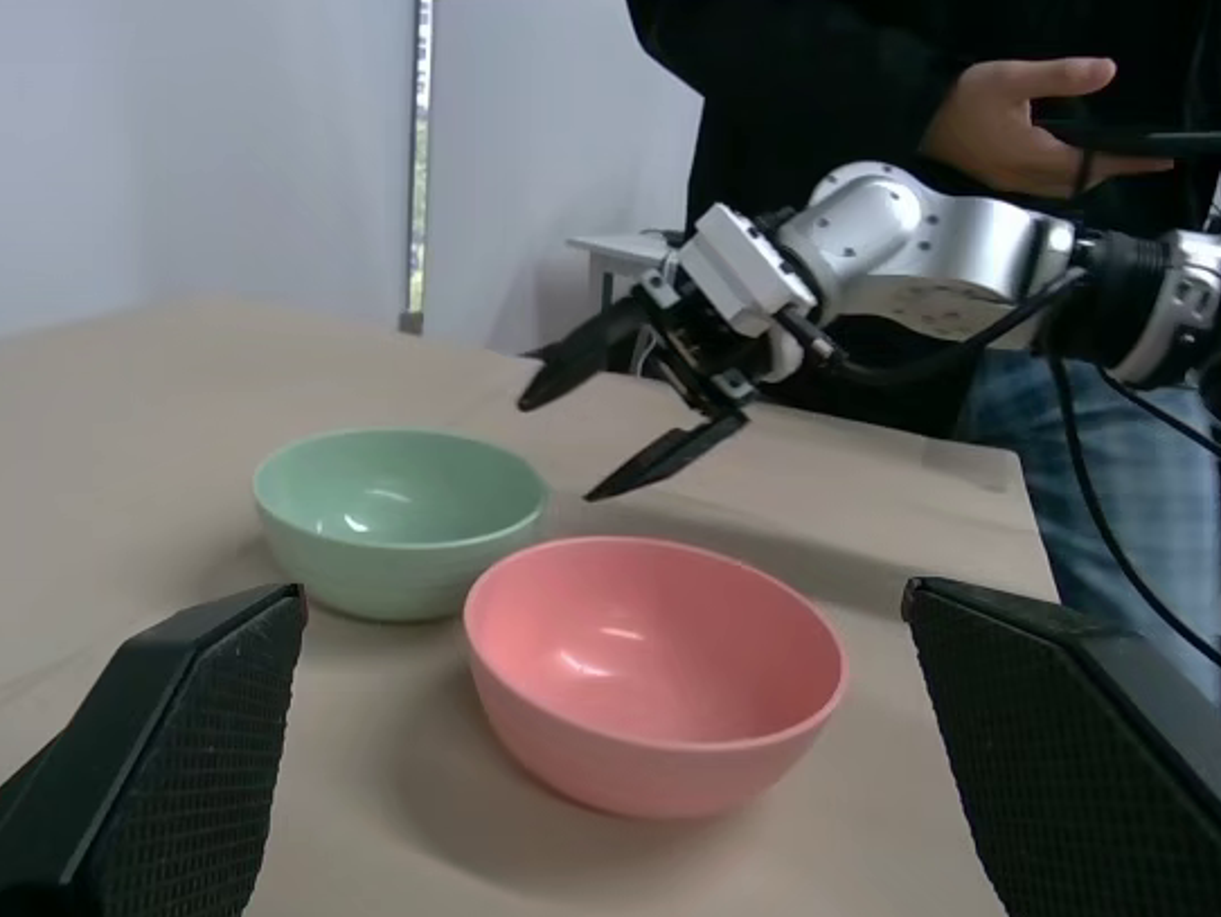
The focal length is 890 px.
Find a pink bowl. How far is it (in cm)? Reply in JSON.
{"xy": [652, 674], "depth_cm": 35.7}
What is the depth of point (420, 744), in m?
0.325
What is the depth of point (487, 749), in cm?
32.7
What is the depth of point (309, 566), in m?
0.369
